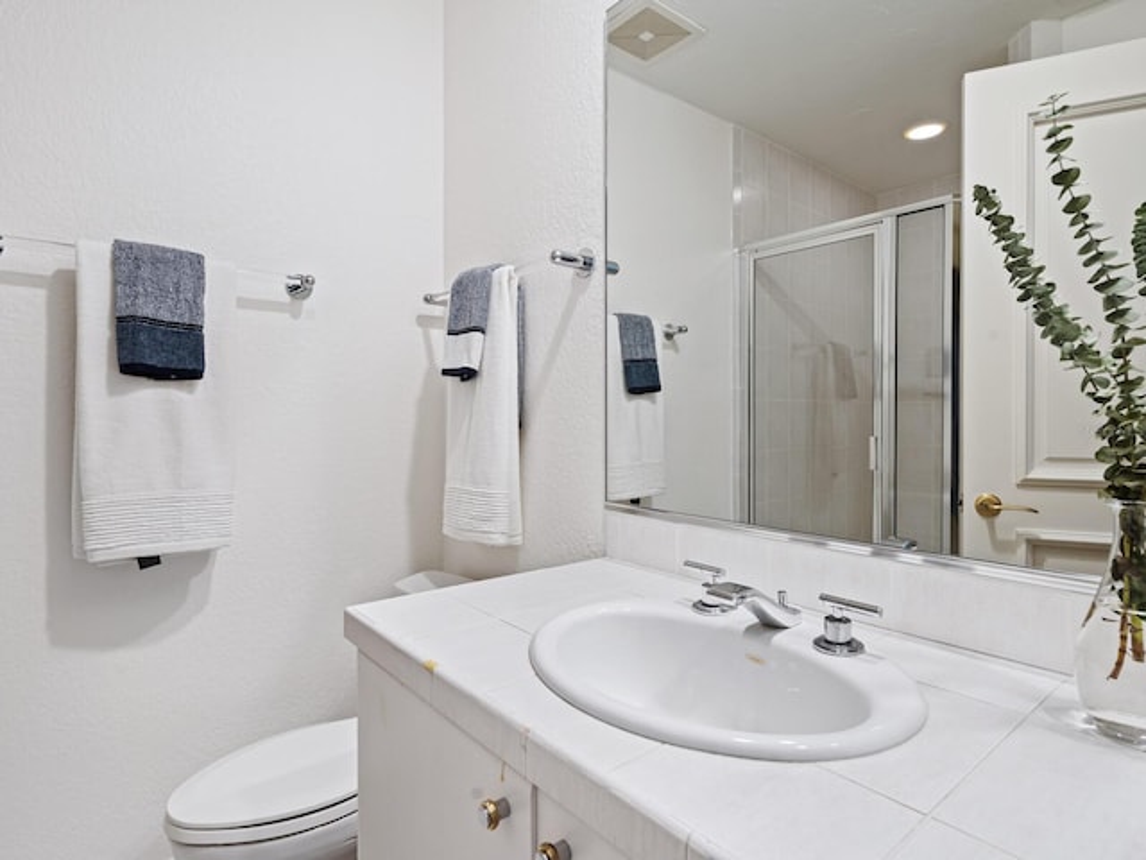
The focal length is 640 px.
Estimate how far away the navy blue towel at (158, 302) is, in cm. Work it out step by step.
Edge pixels: (158, 245), (158, 381)
True size ≈ 27.6 cm
Apparent size = 381 − 245 = 136 px
Distance = focal length × true size / apparent size = 640 × 27.6 / 136 = 129.9 cm
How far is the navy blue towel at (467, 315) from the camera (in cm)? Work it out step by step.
Edge pixels: (481, 266), (459, 380)
True size ≈ 27.2 cm
Apparent size = √((481 − 459)² + (380 − 266)²) = 116 px
Distance = focal length × true size / apparent size = 640 × 27.2 / 116 = 150.1 cm
